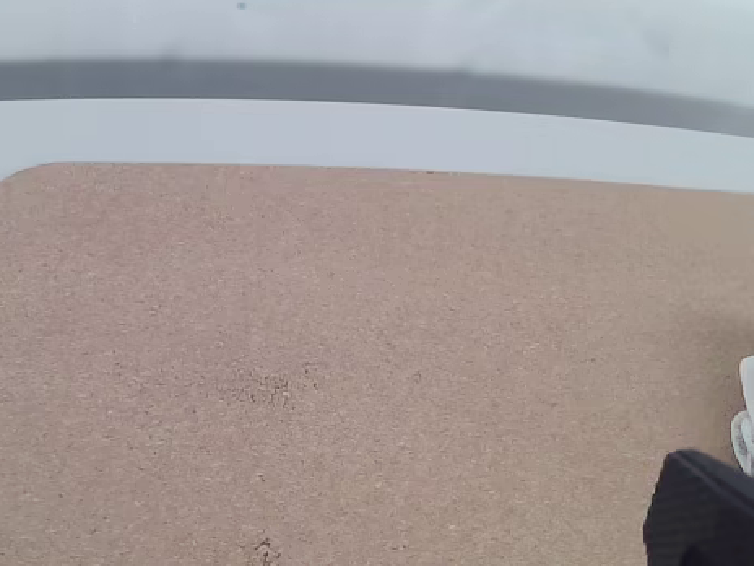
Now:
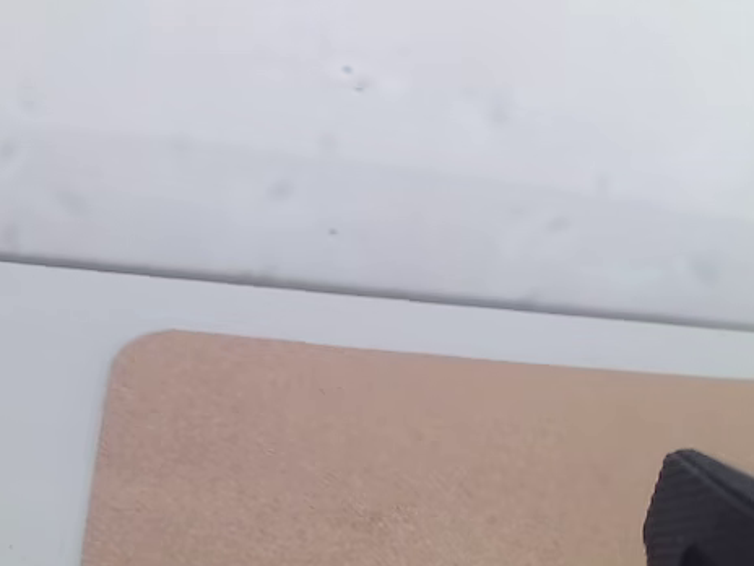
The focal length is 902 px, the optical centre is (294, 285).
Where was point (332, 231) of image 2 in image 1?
[239, 7]
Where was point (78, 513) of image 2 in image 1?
out of view
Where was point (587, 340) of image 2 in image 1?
[527, 141]
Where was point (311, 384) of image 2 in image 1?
[199, 217]
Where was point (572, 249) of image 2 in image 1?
[509, 16]
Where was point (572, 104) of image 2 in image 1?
out of view
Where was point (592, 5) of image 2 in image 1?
out of view
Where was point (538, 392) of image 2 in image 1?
[471, 209]
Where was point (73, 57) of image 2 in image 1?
out of view
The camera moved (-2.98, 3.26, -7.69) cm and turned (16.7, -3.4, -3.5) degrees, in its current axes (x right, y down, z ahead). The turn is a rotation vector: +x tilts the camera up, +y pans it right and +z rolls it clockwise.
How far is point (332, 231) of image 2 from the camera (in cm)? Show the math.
Same point in image 1: (239, 7)
Lens distortion: too large to triangulate
Depth by eye ≈ 83.4 cm
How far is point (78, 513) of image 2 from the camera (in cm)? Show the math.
Same point in image 1: out of view, so can't triangulate
Depth by eye ≈ 39.2 cm
